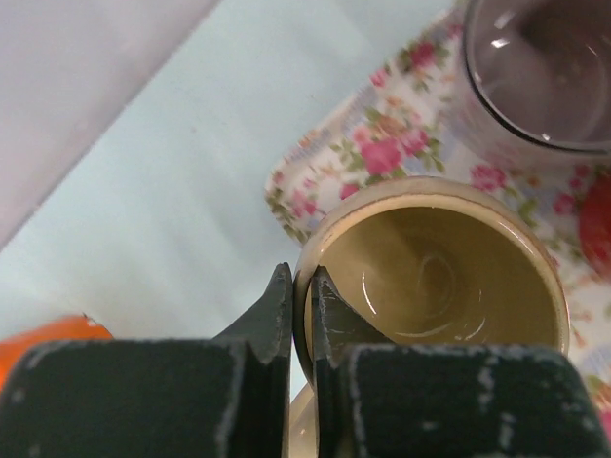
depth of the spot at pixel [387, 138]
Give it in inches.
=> The depth of the spot at pixel [387, 138] is 9.4 in.
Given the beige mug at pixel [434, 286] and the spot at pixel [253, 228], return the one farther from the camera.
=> Between the spot at pixel [253, 228] and the beige mug at pixel [434, 286], the one that lies farther from the camera is the spot at pixel [253, 228].
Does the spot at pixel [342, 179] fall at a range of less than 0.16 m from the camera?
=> No.
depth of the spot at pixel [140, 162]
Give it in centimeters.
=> The spot at pixel [140, 162] lies at roughly 29.5 cm from the camera.
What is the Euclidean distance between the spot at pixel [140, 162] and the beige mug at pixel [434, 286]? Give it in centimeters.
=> From the spot at pixel [140, 162] to the beige mug at pixel [434, 286] it is 23.7 cm.
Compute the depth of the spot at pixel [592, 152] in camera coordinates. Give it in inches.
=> The spot at pixel [592, 152] is at a depth of 5.3 in.
